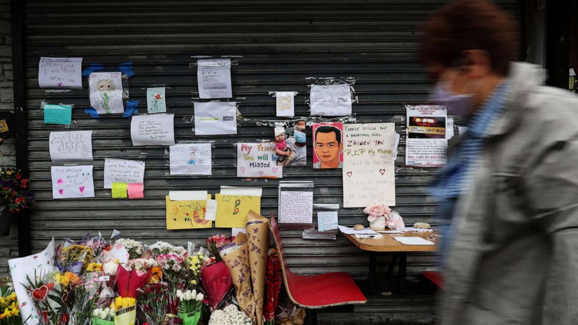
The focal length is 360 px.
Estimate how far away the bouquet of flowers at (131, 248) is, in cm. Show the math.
Edge pixels: (113, 244), (143, 244)
Real size ≈ 30.0 cm
Size in pixels = 143 - 113 = 30 px
Depth = focal length · real size / size in pixels = 360 · 30.0 / 30 = 360.0 cm
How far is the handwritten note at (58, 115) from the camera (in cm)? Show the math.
Edge pixels: (43, 114), (72, 114)
Real size ≈ 31.9 cm
Size in pixels = 72 - 43 = 29 px
Depth = focal length · real size / size in pixels = 360 · 31.9 / 29 = 396.0 cm
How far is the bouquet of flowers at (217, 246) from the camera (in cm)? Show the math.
Edge pixels: (205, 240), (232, 240)
Real size ≈ 28.2 cm
Size in pixels = 232 - 205 = 27 px
Depth = focal length · real size / size in pixels = 360 · 28.2 / 27 = 376.0 cm
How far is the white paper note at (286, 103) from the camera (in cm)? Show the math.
Edge pixels: (285, 91), (285, 117)
Real size ≈ 29.1 cm
Size in pixels = 117 - 91 = 26 px
Depth = focal length · real size / size in pixels = 360 · 29.1 / 26 = 402.9 cm
